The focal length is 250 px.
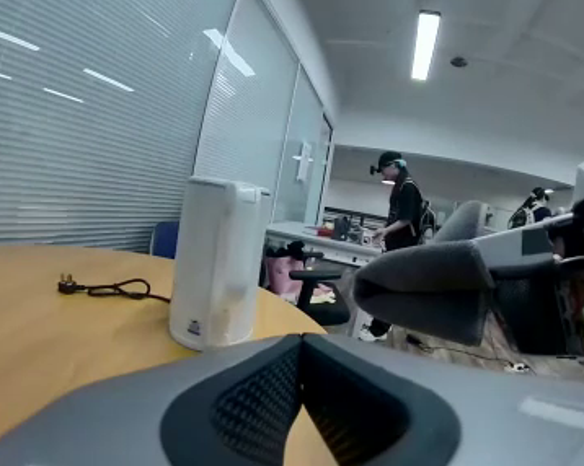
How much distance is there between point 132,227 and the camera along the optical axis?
94.7 cm

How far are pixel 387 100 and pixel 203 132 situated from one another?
145.04 inches

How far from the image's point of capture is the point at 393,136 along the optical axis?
3.77 m

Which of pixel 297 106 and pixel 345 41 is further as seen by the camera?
pixel 345 41

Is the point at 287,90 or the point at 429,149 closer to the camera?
the point at 287,90

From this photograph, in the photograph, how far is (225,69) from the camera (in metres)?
1.22

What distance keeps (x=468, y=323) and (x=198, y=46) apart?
141.5 centimetres

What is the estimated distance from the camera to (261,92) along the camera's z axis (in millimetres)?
1618

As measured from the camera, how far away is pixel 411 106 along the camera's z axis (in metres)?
3.59

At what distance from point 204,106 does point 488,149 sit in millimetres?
4466

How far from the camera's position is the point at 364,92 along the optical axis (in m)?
3.75

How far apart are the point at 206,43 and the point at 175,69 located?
26.6 cm

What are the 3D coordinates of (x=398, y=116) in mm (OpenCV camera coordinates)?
(1801, -1974, 3686)

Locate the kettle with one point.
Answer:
(212, 263)

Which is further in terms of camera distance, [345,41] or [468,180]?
[468,180]

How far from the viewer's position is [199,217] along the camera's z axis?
1.077ft

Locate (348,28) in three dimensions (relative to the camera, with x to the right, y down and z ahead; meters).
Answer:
(0.719, -2.718, 2.611)

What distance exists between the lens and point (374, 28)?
2.50 metres
